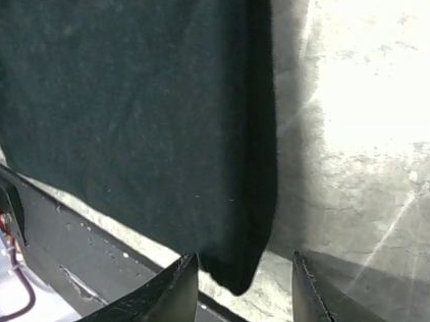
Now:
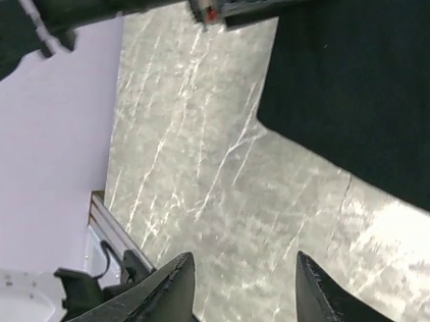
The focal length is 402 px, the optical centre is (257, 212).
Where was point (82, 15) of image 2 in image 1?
moved
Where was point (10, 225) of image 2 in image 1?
out of view
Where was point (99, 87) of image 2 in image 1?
out of view
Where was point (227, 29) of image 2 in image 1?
out of view
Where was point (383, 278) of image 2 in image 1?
out of view
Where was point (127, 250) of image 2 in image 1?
out of view
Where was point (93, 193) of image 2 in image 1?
out of view
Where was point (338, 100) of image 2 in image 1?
out of view
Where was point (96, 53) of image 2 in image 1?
out of view
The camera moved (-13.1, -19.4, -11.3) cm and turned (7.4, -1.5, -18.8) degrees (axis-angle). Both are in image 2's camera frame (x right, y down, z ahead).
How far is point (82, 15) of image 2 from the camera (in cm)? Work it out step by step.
Match in image 1: it moved, so can't triangulate
Depth by eye ≈ 27.8 cm
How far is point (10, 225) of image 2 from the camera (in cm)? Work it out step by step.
Match in image 1: out of view, so can't triangulate
Depth by eye ≈ 71.5 cm
